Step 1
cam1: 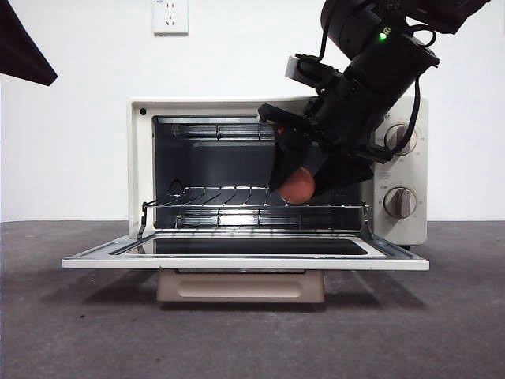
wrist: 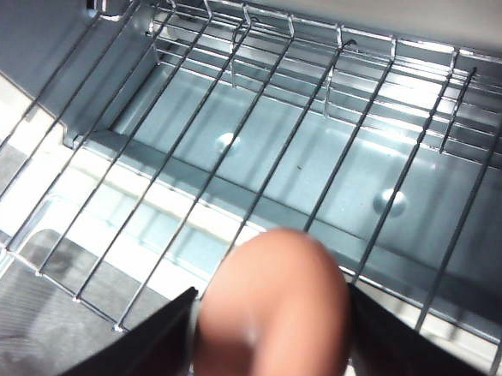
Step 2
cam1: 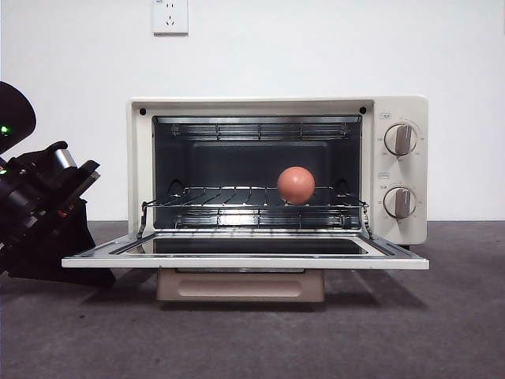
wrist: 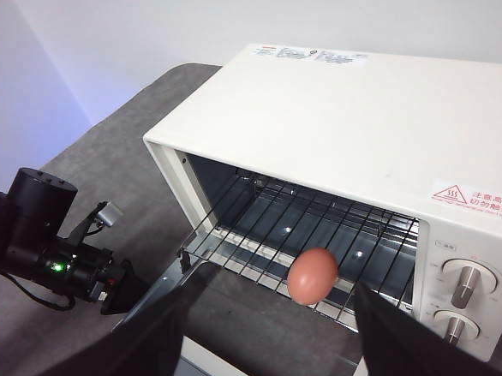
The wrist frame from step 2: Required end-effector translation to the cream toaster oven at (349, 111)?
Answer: 7.3 cm right, then 2.2 cm up, then 26.1 cm forward
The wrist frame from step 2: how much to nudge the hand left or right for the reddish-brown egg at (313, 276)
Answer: 4.2 cm right
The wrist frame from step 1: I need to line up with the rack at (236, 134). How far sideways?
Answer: 1.9 cm left
